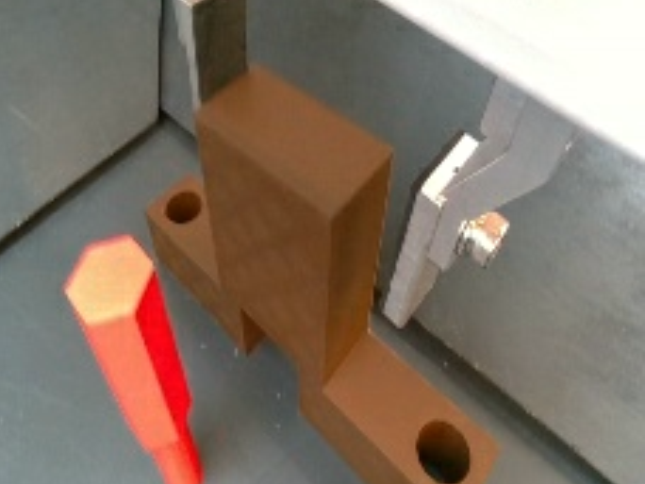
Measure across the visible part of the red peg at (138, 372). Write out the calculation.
Physical span ≈ 2.0 cm
Opposite edges: (110, 385), (177, 355)
Apparent span = √((177 - 110)² + (385 - 355)²) = 73 px
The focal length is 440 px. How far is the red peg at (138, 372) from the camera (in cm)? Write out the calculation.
Distance = focal length × physical span / apparent span = 440 × 2.0 / 73 = 12.1 cm
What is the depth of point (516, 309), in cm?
19.3
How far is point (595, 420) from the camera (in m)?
0.177
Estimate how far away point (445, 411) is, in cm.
16.8
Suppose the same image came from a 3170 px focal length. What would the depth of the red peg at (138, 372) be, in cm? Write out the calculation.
Distance = focal length × physical span / apparent span = 3170 × 2.0 / 73 = 86.8 cm
